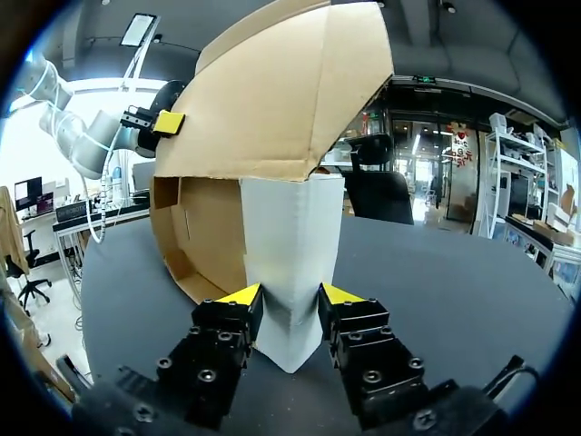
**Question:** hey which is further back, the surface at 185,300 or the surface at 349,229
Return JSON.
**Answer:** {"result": "surface at 349,229"}

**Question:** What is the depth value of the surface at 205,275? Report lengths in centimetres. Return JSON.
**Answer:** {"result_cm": 21.6}

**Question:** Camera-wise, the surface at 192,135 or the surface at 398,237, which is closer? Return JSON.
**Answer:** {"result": "surface at 192,135"}

